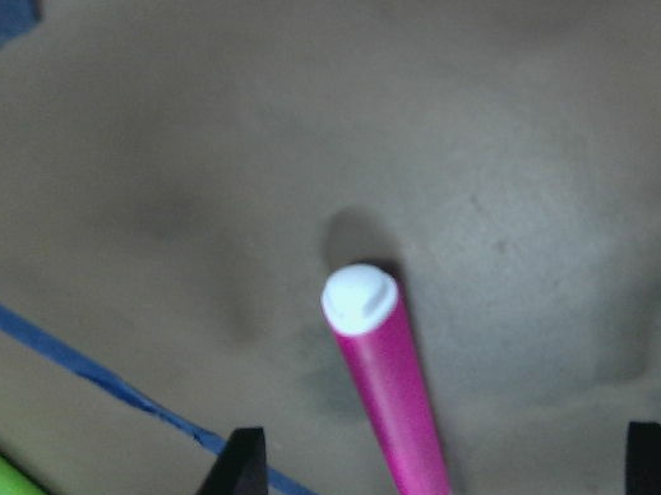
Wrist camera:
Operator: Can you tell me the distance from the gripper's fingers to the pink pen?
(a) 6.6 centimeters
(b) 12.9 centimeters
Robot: a
